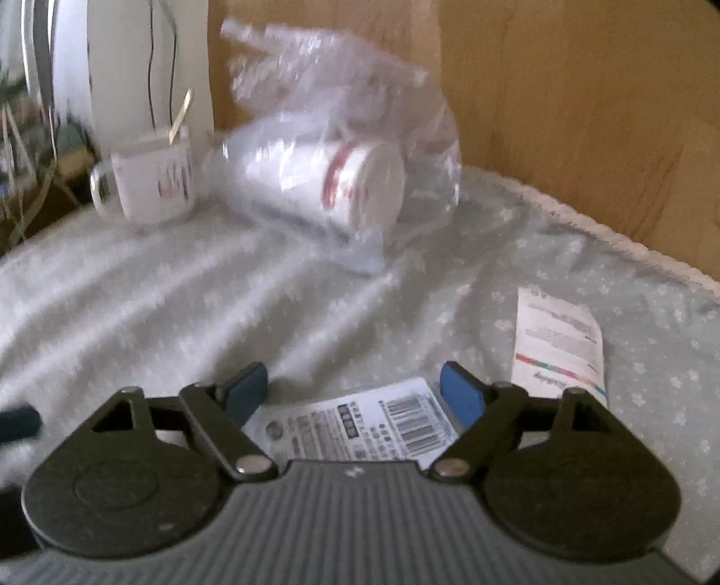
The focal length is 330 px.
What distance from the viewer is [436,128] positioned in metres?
0.250

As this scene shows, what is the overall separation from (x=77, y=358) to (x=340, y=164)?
0.738 feet

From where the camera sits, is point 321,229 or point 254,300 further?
point 321,229

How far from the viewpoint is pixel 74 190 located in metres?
0.406

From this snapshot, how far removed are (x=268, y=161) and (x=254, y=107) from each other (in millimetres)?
78

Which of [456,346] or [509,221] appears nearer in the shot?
[456,346]

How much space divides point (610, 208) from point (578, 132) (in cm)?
7.4

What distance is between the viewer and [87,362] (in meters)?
0.149

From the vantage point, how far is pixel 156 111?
482mm

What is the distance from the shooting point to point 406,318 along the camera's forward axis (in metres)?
0.198

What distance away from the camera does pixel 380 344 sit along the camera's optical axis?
179mm

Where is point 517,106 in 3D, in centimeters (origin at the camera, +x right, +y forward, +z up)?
(14.5, 23.1, 15.8)

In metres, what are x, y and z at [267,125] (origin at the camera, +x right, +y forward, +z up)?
(-0.074, 0.270, 0.148)

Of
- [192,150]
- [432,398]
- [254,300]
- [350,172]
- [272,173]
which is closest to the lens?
[432,398]

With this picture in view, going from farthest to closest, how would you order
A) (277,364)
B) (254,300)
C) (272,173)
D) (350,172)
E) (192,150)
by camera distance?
(192,150), (272,173), (350,172), (254,300), (277,364)

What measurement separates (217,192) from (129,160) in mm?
104

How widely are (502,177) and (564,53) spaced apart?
0.134 m

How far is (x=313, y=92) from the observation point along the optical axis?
26.2 cm

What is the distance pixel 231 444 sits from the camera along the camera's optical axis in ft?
0.205

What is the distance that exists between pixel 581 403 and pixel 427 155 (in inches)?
9.06

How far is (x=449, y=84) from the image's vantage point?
25.4cm

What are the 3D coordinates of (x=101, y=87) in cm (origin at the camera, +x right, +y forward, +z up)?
(-42.3, 37.0, 34.2)

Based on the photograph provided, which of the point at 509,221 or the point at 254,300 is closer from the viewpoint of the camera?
the point at 254,300
